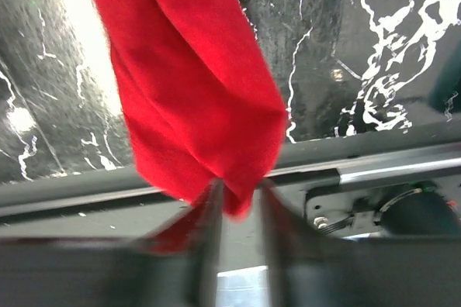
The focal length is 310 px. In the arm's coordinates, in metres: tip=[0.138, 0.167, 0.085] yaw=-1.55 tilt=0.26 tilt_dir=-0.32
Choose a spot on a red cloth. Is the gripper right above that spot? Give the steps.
Red cloth: at (204, 108)
Where the gripper would land: (237, 156)
Error right in the picture ~ -0.017 m
Error up in the picture ~ 0.020 m
Picture right, in the arm's axes = (cos(yaw), sin(yaw)) = (cos(-1.55), sin(-1.55)) = (0.021, -1.000)
Picture up, in the arm's axes = (-sin(yaw), cos(yaw)) = (1.000, 0.021)
Move = error right * picture right + error up * picture up = -0.017 * (0.021, -1.000) + 0.020 * (1.000, 0.021) = (0.020, 0.017) m
Goal = tip + move = (0.138, 0.167) + (0.020, 0.017) = (0.158, 0.184) m
Length of the move = sqrt(0.020**2 + 0.017**2) = 0.026 m
Lined up (within 0.02 m)? 0.026 >= 0.02, so no
